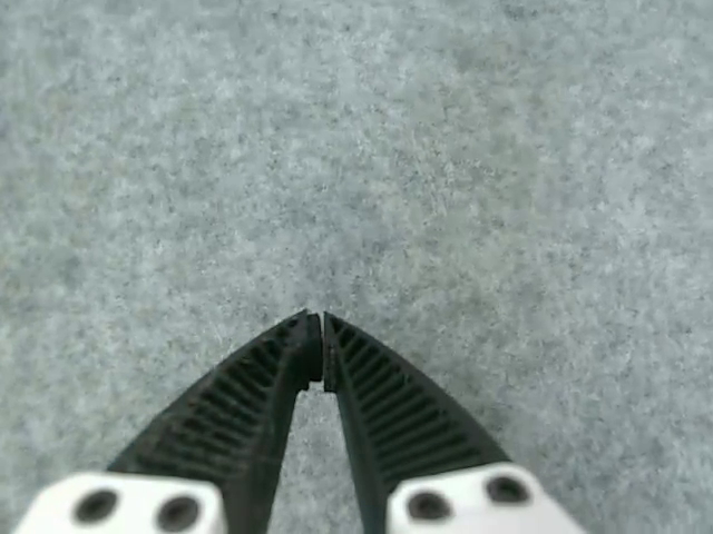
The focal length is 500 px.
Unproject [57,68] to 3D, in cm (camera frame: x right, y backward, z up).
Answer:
(-9.1, -15.8, 6.0)

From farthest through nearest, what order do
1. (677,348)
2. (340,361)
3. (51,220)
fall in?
(677,348) > (51,220) > (340,361)

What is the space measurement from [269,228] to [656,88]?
165mm

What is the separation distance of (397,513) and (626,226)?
0.163 metres

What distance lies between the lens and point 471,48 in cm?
18.7

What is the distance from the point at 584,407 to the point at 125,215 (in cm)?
16.9

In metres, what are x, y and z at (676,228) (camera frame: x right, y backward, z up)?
(0.126, -0.196, 0.013)

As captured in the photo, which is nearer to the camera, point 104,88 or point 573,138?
point 104,88

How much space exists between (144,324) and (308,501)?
7.5cm

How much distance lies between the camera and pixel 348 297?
16.7cm

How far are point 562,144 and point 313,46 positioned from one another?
0.326 feet

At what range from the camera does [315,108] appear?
17.1 cm

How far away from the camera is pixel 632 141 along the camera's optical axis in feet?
0.653

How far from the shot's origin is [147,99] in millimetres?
162

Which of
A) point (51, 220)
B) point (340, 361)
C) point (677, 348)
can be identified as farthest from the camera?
point (677, 348)

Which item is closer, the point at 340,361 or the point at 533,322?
the point at 340,361

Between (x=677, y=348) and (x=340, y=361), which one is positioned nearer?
(x=340, y=361)

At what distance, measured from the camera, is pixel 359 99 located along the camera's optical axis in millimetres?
175

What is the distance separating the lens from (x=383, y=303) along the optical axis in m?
0.170

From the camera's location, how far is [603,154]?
196 mm

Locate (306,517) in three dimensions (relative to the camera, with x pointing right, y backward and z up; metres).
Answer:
(-0.013, -0.157, -0.079)

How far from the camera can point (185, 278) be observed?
15.7cm

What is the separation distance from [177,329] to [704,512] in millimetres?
204
